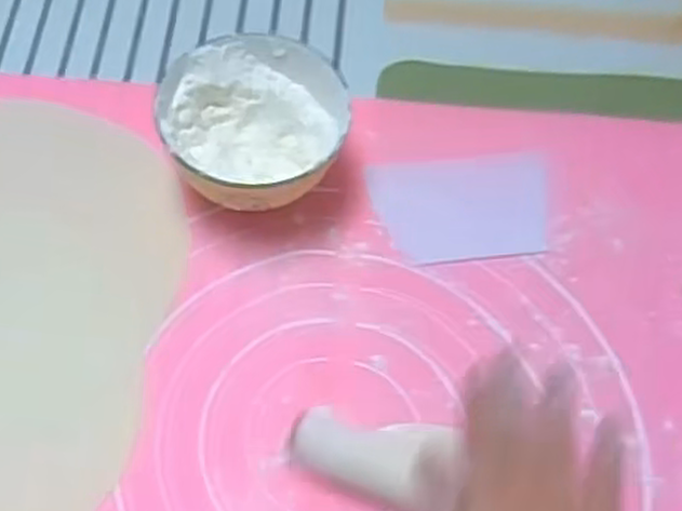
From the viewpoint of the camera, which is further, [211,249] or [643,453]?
[211,249]

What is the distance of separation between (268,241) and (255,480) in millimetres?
159

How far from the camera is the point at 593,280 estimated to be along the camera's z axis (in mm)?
537

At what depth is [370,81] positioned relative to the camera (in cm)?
61.3

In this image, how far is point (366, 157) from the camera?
57.4 cm

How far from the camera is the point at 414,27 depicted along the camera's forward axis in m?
0.645

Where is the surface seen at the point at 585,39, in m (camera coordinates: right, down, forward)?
(0.178, -0.156, 0.666)

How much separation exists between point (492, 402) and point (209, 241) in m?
0.207

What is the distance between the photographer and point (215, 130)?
21.30 inches

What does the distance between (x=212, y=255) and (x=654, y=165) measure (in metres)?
0.284

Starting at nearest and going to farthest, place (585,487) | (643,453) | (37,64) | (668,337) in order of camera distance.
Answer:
(585,487)
(643,453)
(668,337)
(37,64)

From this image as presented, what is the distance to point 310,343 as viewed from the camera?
0.492m

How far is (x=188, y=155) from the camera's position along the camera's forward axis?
1.663ft

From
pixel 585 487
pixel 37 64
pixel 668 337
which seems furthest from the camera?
pixel 37 64

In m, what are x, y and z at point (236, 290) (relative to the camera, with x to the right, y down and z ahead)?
(-0.066, 0.022, 0.509)

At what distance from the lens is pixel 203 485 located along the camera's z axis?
17.37 inches

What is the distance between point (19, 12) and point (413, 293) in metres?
0.371

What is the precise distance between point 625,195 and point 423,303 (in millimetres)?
150

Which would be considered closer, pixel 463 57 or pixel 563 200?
pixel 563 200

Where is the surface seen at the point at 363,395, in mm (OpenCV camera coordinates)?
(13, 83, 478)

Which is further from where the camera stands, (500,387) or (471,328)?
(471,328)

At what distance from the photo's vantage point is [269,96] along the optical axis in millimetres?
544

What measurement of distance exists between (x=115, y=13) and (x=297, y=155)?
212 mm
